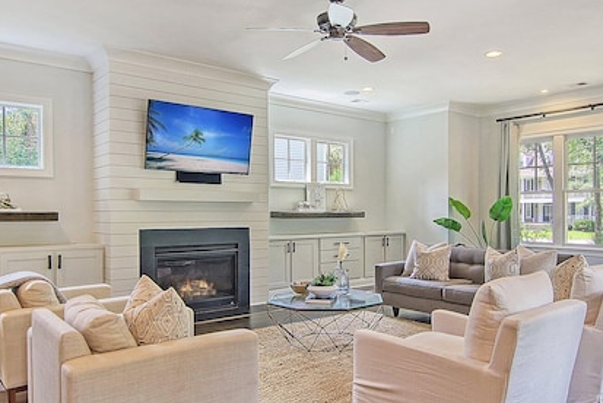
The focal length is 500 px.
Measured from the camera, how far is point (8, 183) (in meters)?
5.44

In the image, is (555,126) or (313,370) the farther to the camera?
(555,126)

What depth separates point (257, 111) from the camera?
6.60 meters

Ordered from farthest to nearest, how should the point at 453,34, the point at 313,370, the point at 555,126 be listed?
1. the point at 555,126
2. the point at 453,34
3. the point at 313,370

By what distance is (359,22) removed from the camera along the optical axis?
4.55 meters

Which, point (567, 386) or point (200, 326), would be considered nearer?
point (567, 386)

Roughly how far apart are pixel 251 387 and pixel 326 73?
466cm

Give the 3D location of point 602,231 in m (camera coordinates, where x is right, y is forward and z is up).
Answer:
(4.39, 7.05, -0.44)

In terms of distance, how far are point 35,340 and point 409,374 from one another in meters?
1.87

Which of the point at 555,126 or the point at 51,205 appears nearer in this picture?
the point at 51,205

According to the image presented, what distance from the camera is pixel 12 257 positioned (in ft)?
16.6

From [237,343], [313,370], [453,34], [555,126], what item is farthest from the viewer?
[555,126]

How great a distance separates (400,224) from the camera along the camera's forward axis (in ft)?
28.7

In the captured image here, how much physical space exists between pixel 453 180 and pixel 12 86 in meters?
6.16

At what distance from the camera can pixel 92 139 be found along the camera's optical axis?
5.93 metres

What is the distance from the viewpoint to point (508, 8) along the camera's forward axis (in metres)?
4.22

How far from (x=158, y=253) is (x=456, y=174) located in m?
4.86

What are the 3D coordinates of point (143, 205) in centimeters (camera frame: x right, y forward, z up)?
(-176, 569, -5)

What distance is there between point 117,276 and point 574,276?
14.6ft

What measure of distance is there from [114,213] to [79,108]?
4.49ft

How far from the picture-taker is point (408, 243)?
8.66 meters

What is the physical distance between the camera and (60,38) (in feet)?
17.0

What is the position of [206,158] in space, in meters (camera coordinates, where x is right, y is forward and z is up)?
(-1.13, 6.08, 0.51)
